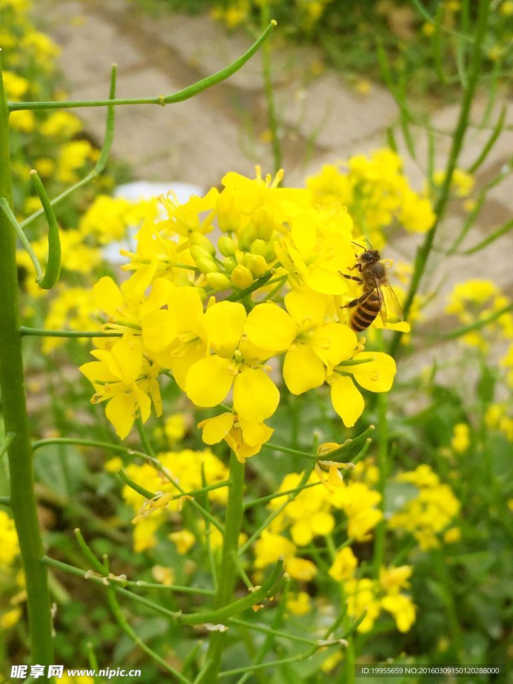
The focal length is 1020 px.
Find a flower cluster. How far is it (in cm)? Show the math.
Pixel: (234, 310)
Edge pixels: (83, 367), (354, 260)
Apparent size = sqrt((354 - 83)**2 + (367 - 260)**2) = 291 px
Physical size ~ 4.5 cm
Distance from the camera = focal length * physical size / apparent size = 1020 * 4.5 / 291 = 15.8 cm
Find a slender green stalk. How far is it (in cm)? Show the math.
Pixel: (151, 100)
Edge pixels: (10, 110), (266, 38)
Apparent size = sqrt((266 - 10)**2 + (110 - 38)**2) = 266 px
Physical size ~ 3.9 cm
Distance from the camera = focal length * physical size / apparent size = 1020 * 3.9 / 266 = 15.0 cm
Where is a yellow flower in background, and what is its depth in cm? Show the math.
Pixel: (373, 195)
Edge pixels: (313, 176), (433, 220)
Apparent size = sqrt((433 - 313)**2 + (220 - 176)**2) = 128 px
Physical size ~ 3.3 cm
Distance from the camera = focal length * physical size / apparent size = 1020 * 3.3 / 128 = 26.3 cm
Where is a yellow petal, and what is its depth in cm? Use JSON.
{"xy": [225, 326], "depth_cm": 15.0}
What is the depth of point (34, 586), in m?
0.176
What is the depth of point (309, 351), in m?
0.153
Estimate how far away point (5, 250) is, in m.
0.155
